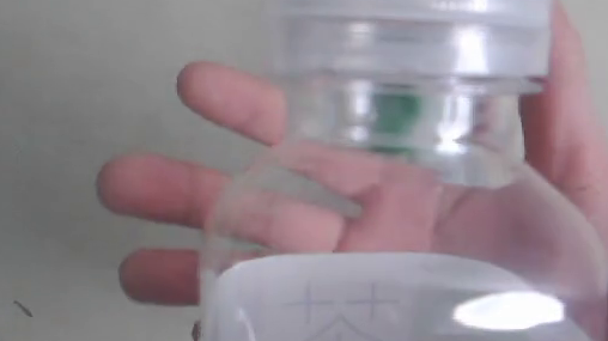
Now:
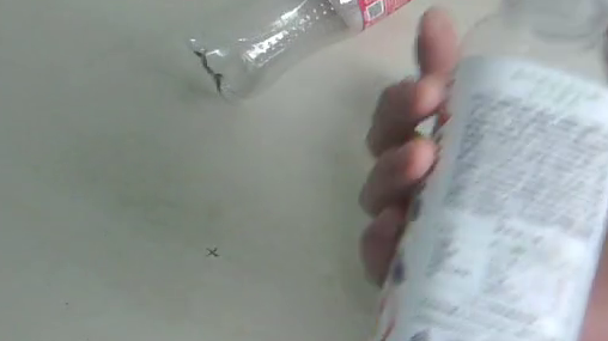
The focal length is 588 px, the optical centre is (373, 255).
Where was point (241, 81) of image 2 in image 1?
out of view
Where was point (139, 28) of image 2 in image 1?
out of view
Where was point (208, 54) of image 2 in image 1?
out of view
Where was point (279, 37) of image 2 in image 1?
out of view
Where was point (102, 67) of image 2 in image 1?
out of view
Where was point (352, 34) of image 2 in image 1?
out of view
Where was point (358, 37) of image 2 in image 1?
out of view
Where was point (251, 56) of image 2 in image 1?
out of view
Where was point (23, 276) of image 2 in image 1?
out of view
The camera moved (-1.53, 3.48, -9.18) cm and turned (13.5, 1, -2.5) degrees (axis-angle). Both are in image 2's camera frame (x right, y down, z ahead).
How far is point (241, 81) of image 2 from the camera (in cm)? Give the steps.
In image 1: out of view, so can't triangulate
Depth by eye ≈ 44.4 cm
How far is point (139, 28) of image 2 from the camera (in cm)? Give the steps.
In image 1: out of view, so can't triangulate
Depth by eye ≈ 48.0 cm
